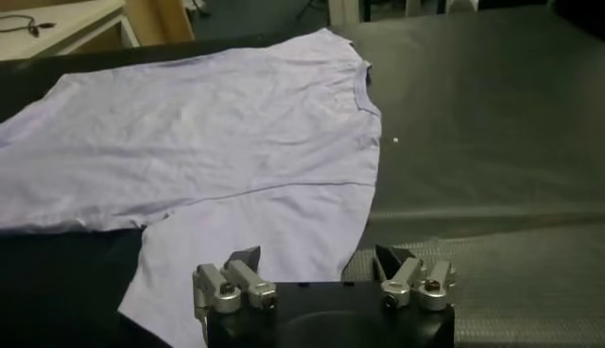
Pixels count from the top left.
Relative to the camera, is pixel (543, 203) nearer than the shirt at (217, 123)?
Yes.
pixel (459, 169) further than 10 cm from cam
Yes.
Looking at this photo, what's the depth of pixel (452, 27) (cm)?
51.2 cm.
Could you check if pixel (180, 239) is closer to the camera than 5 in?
No.
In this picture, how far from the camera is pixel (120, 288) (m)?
0.248 m.
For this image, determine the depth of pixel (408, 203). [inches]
10.6 in.
